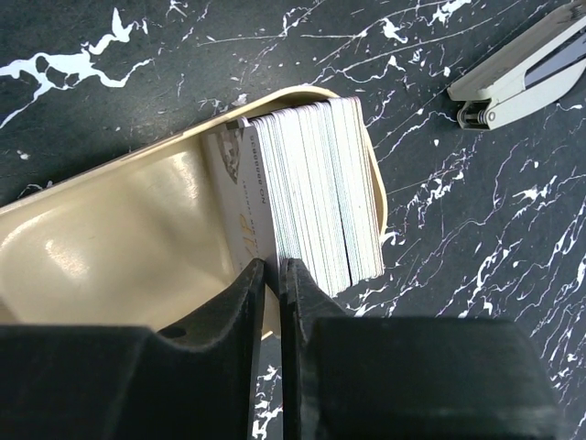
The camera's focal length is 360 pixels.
### Depth ordering question: the spot at (550, 311) in front of the spot at (492, 79) relative to the camera? Answer yes or no.
No.

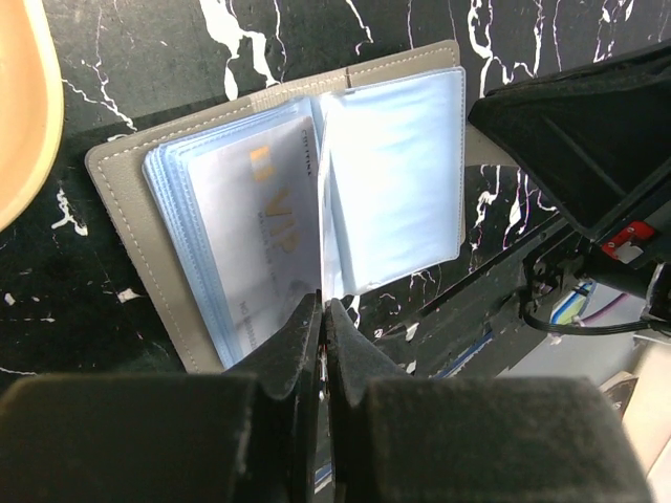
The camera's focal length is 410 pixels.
### Depth ordering question: the spot at (24, 265) in front of the spot at (350, 213) relative to the camera? Answer yes or no.
Yes.

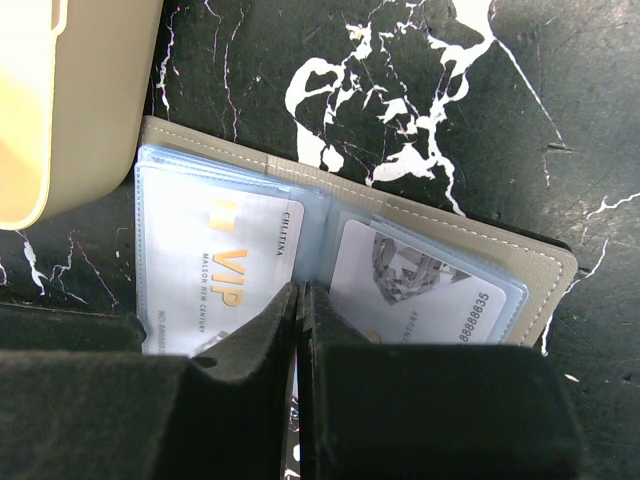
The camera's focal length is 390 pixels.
### Depth ordering question: the spot at (503, 131) in front of the spot at (123, 329) relative to the camera? Answer yes or no.
Yes.

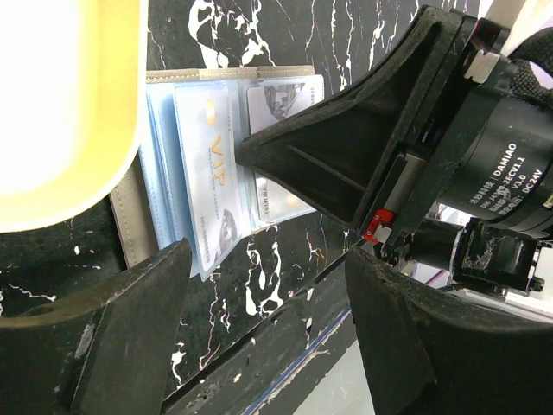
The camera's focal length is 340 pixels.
### Depth ordering question: the spot at (444, 252) in front of the spot at (66, 264) relative to the camera? Answer yes or no.
No.

